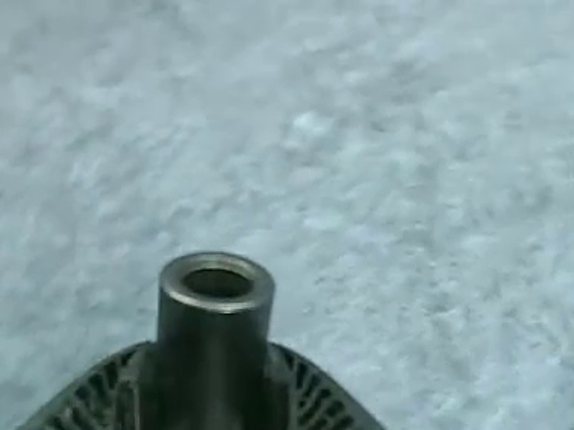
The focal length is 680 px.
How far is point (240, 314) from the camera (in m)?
0.106
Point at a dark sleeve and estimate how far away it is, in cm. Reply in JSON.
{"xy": [212, 359], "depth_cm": 10.8}
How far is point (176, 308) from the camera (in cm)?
10.7
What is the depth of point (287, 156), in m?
0.188
